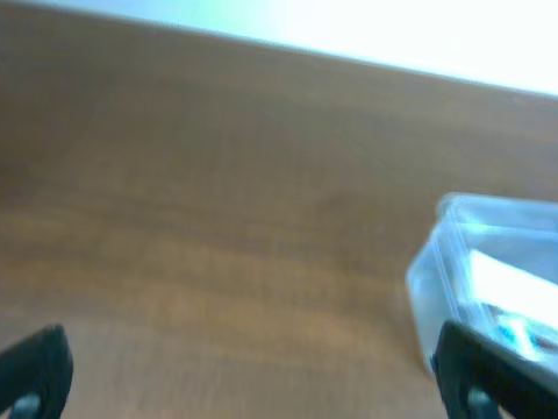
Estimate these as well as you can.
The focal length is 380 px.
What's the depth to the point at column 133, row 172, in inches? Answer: approximately 15.8 inches
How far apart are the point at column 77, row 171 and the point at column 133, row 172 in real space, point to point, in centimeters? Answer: approximately 5.8 centimeters
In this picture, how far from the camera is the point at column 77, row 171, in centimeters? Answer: approximately 39.0 centimeters
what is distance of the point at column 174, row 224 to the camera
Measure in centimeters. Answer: approximately 36.9 centimeters
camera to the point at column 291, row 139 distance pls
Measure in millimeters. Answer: approximately 482 millimeters
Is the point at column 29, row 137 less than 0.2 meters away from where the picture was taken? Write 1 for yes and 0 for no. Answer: 0
